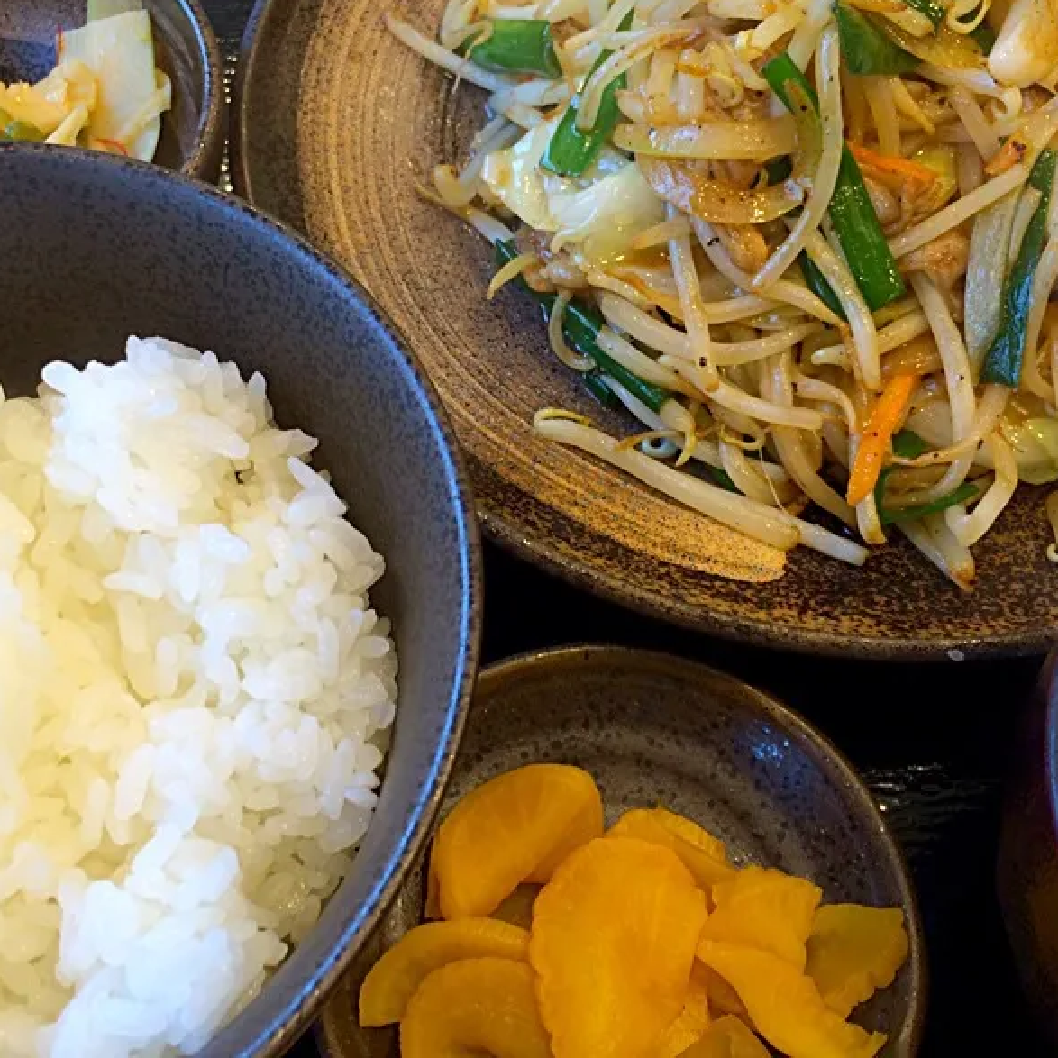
When you look at this picture and think about how far things are from the camera, which would you say is nearer, the yellow pickled radish slice seen at (429, 959) or the sliced onion seen at (983, 262)? Reply in plain English. Answer: Between the yellow pickled radish slice seen at (429, 959) and the sliced onion seen at (983, 262), the one closer to the camera is the yellow pickled radish slice.
Point (491, 300) vs point (867, 644): how much deeper into the scene is the first? Roughly is fine. Reply in plain English. Answer: The extra depth of point (491, 300) over point (867, 644) is 0.06 meters.
How big is the depth gap between point (114, 24) and point (550, 829)? Roughly is fine. Reply in plain English. Answer: The extra depth of point (114, 24) over point (550, 829) is 0.10 meters.
How far into the scene is the stir-fried vegetable dish seen at (864, 181), counting from the camera? Roughly is fine. Reply in plain English. Answer: Judging by eye, the stir-fried vegetable dish seen at (864, 181) is 0.35 meters from the camera.
